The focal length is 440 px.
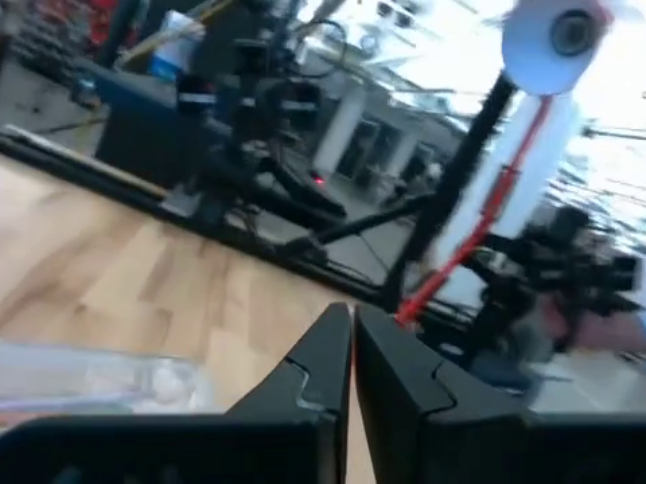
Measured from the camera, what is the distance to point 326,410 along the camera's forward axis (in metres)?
0.057

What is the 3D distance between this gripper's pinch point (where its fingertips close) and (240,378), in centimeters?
28.4

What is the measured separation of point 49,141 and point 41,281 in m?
0.352

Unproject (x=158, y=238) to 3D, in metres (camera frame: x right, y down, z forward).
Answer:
(-0.196, -0.004, 0.512)

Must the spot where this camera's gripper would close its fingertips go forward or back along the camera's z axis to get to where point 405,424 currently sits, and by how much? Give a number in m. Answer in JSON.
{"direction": "back", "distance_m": 0.045}

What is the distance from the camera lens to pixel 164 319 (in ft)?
1.271

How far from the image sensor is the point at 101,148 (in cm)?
68.3

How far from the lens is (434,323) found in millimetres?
885

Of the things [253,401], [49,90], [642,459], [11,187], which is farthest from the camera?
[49,90]

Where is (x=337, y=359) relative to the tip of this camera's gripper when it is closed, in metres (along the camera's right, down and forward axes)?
(-0.005, 0.000, -0.036)

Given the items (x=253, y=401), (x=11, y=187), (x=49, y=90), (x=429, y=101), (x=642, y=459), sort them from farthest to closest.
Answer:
(x=429, y=101) > (x=49, y=90) > (x=11, y=187) > (x=253, y=401) > (x=642, y=459)

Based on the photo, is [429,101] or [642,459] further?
[429,101]

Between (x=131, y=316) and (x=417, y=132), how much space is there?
3.226 m

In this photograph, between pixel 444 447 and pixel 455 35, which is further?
pixel 455 35

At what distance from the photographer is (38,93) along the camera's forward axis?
8.860 ft

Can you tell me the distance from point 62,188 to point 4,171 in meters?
0.060

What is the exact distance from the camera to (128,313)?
370 mm

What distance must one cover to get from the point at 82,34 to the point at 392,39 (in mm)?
2196

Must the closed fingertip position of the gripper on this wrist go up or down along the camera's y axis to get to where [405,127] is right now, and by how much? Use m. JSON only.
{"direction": "up", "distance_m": 0.893}

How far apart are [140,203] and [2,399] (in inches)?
14.07

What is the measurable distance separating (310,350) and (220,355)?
0.324m

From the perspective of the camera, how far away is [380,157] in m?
3.393

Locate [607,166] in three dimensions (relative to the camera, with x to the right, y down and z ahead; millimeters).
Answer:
(2185, -583, 3379)

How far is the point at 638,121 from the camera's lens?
3.293 m

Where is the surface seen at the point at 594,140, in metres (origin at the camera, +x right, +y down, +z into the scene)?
(2.109, -0.790, 3.424)

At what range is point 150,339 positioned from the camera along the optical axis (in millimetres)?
356
